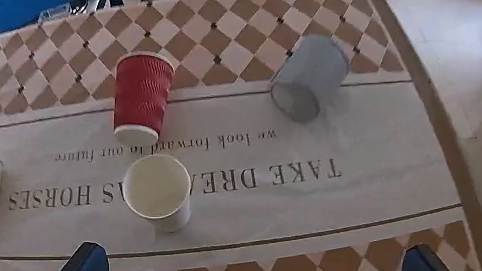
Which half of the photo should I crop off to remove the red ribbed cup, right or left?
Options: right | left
left
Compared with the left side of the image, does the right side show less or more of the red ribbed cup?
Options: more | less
less
